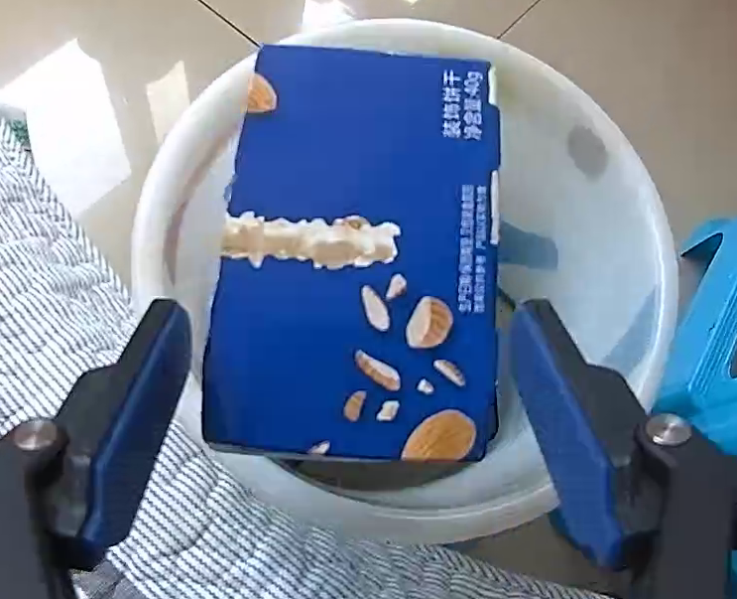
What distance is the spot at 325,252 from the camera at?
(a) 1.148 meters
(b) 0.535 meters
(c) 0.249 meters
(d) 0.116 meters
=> d
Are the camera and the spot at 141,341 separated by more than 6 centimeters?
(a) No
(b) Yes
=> b
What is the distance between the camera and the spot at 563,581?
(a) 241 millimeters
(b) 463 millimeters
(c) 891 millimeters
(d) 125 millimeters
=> b
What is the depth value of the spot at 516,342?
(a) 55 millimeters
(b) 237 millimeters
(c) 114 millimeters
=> c
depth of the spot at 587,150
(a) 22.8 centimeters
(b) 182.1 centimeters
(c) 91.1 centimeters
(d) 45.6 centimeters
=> a
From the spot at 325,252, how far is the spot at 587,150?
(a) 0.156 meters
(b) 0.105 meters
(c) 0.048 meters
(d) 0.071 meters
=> a
